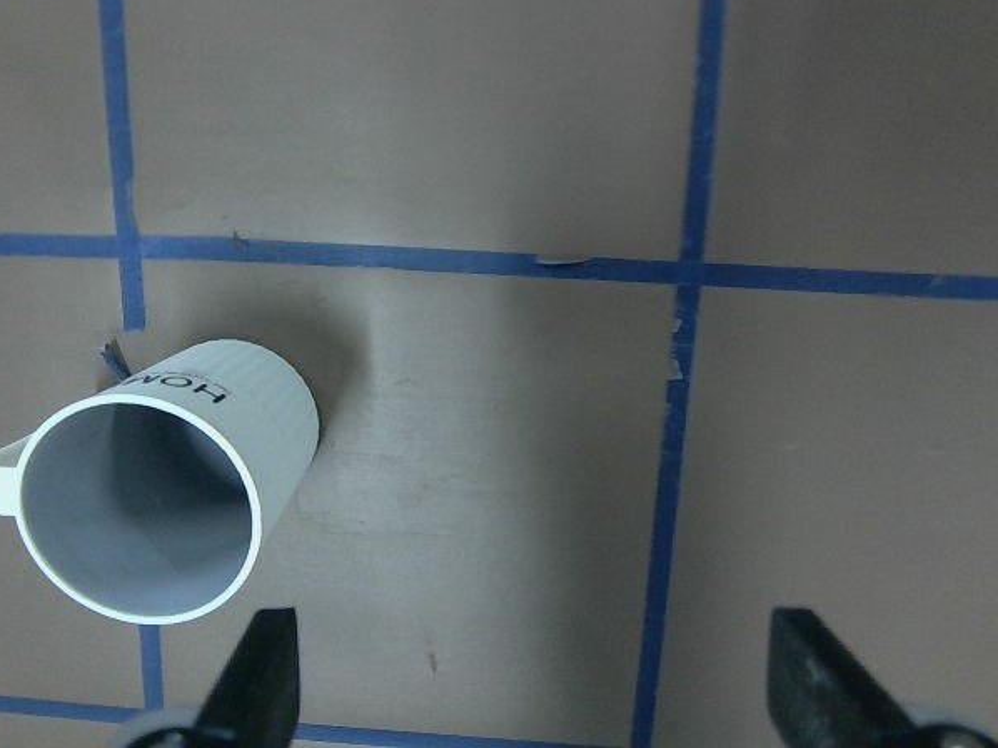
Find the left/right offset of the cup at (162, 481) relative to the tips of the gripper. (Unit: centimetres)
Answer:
Estimate: 14.6 cm left.
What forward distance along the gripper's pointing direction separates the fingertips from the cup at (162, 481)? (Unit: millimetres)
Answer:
Looks like 173 mm.
